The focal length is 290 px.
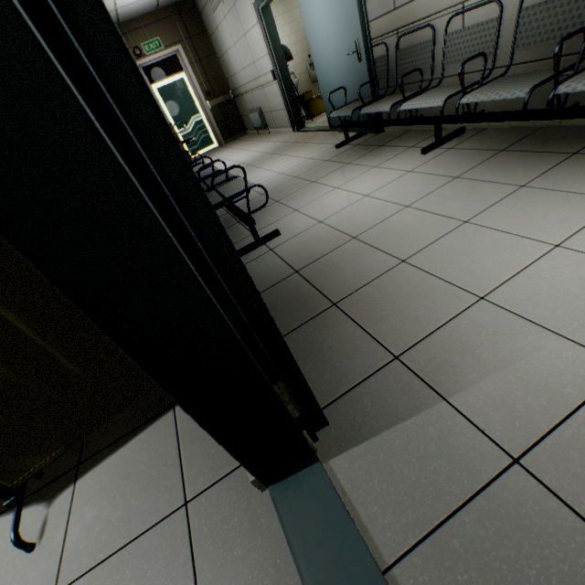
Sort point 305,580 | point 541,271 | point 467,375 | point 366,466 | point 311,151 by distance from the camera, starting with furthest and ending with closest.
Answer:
1. point 311,151
2. point 541,271
3. point 467,375
4. point 366,466
5. point 305,580

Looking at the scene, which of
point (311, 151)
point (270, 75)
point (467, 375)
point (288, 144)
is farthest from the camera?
point (270, 75)

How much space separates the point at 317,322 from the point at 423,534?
964 mm

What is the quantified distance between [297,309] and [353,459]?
889 mm

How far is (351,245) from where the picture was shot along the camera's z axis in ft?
6.82

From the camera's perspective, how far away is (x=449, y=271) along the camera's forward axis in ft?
5.08

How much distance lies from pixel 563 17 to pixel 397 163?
1.38 m

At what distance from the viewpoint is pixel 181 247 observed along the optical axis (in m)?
0.60

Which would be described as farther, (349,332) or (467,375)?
(349,332)

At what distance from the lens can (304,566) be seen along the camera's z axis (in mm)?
820

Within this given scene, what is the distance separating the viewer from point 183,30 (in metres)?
7.62

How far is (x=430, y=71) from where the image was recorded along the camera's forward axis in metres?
2.97

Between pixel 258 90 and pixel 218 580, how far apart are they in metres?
8.40

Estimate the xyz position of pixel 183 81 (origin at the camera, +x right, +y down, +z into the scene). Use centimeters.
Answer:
(-306, -590, 820)

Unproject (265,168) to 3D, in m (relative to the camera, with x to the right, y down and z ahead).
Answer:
(-0.44, -2.03, 4.80)

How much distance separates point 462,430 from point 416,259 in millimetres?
1012

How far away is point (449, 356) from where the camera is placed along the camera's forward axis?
1.18 metres

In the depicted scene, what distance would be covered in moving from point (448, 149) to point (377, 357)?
251cm

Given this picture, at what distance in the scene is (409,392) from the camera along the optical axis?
44.3 inches

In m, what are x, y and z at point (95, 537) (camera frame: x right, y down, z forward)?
(-0.75, 0.93, 1.11)

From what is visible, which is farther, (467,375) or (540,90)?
(540,90)

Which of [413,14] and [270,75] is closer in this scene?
[413,14]

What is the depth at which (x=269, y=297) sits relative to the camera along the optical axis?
194 centimetres
